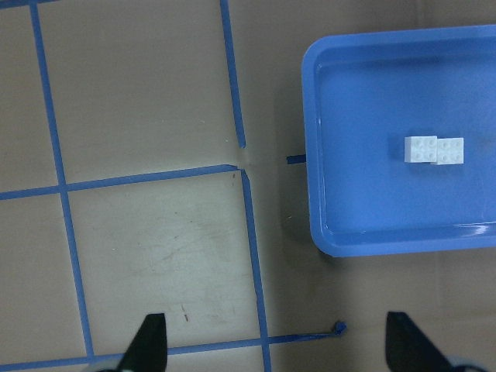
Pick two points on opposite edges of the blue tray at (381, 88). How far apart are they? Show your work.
Actual size ≈ 26.4 cm
Edge pixels: (397, 32), (410, 252)
Size in the image = sqrt((410 - 397)^2 + (252 - 32)^2) = 220 px
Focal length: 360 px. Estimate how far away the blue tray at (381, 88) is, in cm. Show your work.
Distance from the camera = focal length * actual size / size in the image = 360 * 26.4 / 220 = 43.2 cm
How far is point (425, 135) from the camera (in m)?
0.459
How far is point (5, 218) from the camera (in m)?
0.480
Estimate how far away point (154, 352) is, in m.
0.127
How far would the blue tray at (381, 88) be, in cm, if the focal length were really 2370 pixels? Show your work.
Distance from the camera = focal length * actual size / size in the image = 2370 * 26.4 / 220 = 284.4 cm
